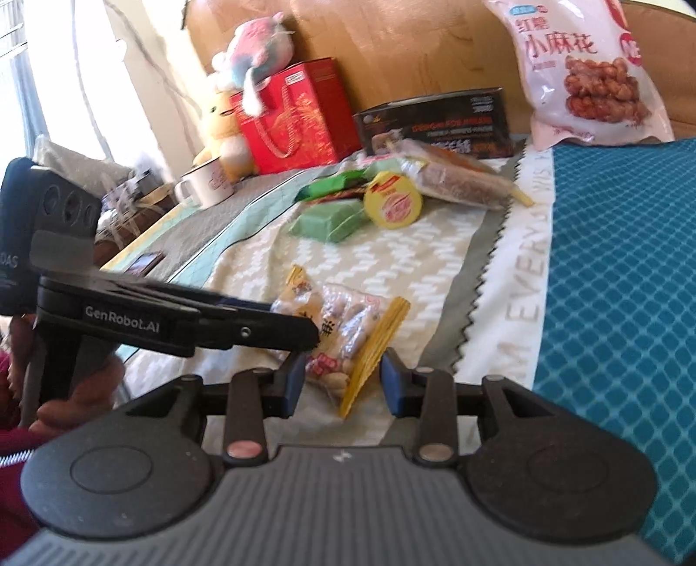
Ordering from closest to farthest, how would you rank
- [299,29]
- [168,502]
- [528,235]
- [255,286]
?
[168,502] < [528,235] < [255,286] < [299,29]

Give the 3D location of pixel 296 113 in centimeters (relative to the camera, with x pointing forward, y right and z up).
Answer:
(52.8, -8.1, 30.0)

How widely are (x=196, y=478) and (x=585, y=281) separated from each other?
19.8 cm

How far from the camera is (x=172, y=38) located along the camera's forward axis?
0.646m

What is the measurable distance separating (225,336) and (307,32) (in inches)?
25.01

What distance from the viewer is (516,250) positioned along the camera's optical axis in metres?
0.184

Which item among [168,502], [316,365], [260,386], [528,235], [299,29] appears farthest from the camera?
[299,29]

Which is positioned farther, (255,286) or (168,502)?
(255,286)

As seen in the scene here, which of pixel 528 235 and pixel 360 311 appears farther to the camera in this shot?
pixel 528 235

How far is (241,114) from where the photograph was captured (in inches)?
22.86

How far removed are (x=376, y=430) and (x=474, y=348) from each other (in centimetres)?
6.2

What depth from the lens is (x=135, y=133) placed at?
782 millimetres

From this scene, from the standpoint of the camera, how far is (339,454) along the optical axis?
54 mm

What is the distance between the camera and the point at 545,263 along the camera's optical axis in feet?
0.546

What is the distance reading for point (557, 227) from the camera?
7.33 inches

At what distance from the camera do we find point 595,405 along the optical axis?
0.098m

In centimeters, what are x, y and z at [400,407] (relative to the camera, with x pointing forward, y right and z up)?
(9.3, 1.8, -3.9)

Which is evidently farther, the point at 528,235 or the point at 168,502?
the point at 528,235

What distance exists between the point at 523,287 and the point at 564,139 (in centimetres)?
29.0

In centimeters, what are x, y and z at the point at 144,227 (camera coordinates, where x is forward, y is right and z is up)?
(80.0, -56.4, 15.2)

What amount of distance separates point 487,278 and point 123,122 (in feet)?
3.675

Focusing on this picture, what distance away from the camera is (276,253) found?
302mm

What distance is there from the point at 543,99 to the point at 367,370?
1.257ft
